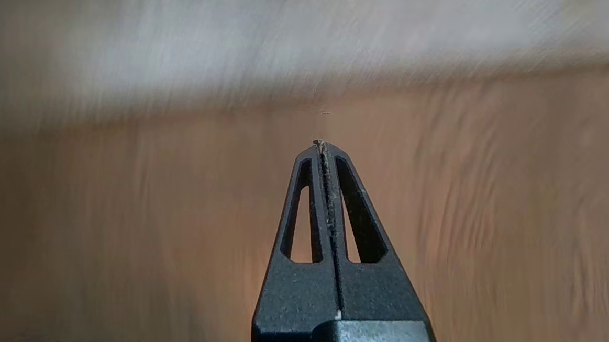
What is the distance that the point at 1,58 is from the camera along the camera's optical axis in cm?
40.8

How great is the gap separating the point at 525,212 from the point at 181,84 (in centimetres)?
52.9

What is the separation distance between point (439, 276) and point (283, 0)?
1.481ft

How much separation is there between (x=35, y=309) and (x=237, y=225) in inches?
12.75

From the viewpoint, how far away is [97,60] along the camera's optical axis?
418 millimetres

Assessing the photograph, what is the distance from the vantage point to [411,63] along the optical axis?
0.457 m

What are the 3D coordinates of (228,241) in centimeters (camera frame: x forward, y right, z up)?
(48.5, -11.1, -10.2)

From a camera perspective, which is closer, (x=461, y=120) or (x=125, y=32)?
(x=125, y=32)

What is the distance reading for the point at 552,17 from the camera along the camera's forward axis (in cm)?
46.2

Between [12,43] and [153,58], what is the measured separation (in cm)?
17.0

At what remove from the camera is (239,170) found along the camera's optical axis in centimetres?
46.9

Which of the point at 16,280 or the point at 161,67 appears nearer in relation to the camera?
the point at 161,67

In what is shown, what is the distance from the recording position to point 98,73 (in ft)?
1.384

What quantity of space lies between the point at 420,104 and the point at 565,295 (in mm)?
394

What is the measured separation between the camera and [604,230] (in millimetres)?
538

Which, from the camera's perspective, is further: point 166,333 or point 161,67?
point 166,333

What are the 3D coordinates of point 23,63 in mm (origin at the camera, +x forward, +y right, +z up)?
(411, -354, 136)

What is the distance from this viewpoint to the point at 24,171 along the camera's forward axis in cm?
44.5

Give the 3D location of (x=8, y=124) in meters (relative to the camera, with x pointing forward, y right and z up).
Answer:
(0.428, -0.389, 0.061)

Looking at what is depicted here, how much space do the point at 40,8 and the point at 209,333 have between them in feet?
1.618

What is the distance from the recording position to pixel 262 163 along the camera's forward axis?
0.469 metres
